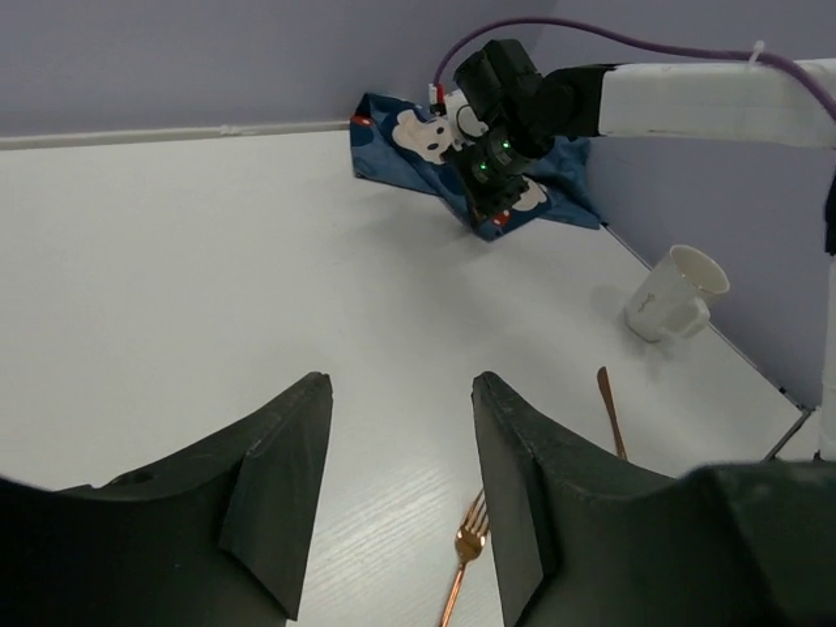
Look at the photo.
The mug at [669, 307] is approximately 9.1 centimetres in width.
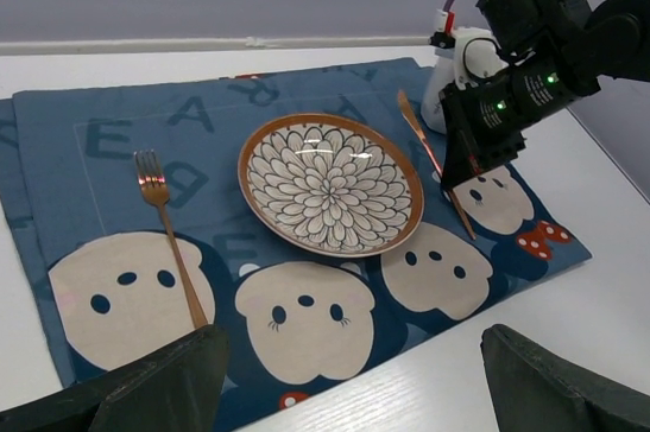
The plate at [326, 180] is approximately 20.3 centimetres in width.
